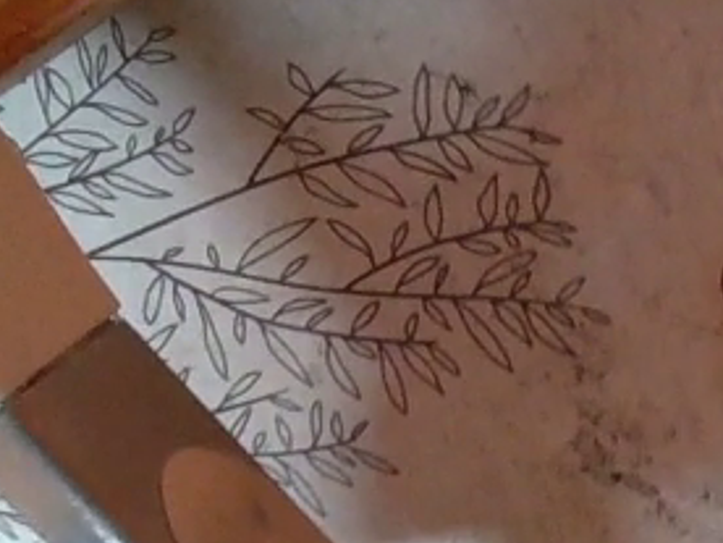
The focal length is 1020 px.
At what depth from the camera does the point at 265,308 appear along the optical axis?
107mm

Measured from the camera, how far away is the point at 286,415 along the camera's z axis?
0.109 m

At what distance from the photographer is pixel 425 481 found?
0.106 m

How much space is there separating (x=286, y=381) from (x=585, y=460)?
0.106 feet

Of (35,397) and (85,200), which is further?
(85,200)

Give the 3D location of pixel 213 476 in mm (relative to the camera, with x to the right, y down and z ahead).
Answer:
(-12, 16, 81)

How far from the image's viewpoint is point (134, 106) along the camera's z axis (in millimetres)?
108

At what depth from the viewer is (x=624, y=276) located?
0.316 feet

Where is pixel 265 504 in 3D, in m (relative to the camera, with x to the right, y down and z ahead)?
(-0.008, 0.019, 0.083)

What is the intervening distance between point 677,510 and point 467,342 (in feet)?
0.089

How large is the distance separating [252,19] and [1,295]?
40mm

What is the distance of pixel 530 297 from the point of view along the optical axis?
0.099 metres

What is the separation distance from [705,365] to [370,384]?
0.111ft

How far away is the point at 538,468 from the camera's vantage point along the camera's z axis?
0.102 m

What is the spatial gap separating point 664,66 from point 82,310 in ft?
0.178

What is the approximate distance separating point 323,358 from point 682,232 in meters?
0.038

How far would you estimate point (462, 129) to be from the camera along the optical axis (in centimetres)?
9.8

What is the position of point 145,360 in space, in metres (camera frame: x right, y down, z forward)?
(-0.017, 0.007, 0.083)

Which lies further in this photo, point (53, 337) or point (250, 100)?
point (250, 100)

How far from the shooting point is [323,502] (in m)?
0.109

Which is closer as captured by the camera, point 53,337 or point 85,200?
point 53,337
